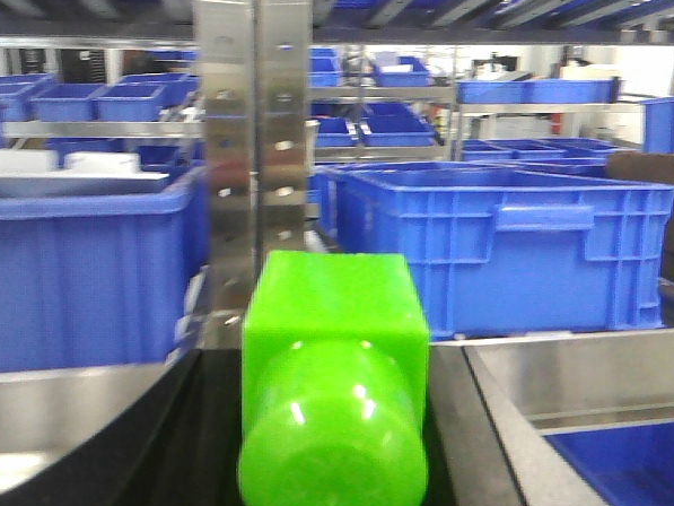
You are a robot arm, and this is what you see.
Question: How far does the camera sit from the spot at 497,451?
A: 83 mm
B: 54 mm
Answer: A

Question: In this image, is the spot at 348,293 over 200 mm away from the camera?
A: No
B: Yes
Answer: A

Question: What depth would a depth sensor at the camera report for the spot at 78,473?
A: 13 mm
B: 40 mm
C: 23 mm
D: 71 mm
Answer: D

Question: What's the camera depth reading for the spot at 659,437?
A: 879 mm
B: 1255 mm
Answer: B

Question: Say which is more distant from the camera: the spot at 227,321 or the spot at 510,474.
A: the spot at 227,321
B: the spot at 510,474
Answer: A

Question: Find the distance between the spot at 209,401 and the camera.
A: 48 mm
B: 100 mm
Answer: B

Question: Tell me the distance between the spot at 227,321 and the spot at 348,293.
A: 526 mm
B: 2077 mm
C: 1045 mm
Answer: A

